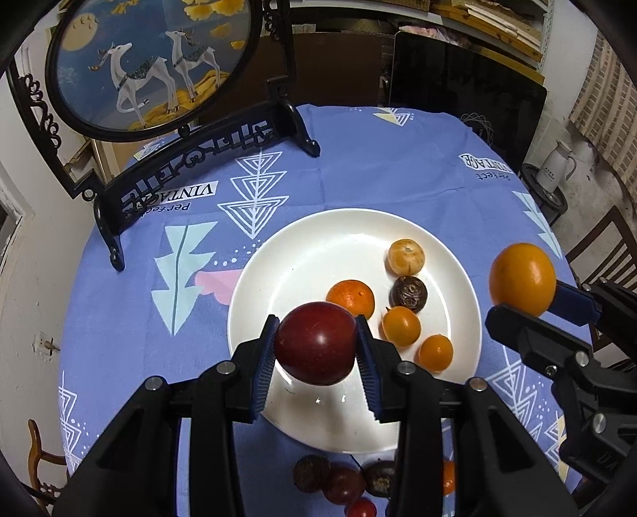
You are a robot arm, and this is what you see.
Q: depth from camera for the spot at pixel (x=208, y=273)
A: 279 millimetres or so.
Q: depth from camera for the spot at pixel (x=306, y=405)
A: 197 millimetres or so.
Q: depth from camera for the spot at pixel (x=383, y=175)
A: 365 millimetres or so.
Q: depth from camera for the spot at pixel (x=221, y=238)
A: 306 millimetres or so.
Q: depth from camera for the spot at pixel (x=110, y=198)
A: 267 millimetres or so.
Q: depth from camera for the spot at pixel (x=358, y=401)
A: 201 millimetres or so.
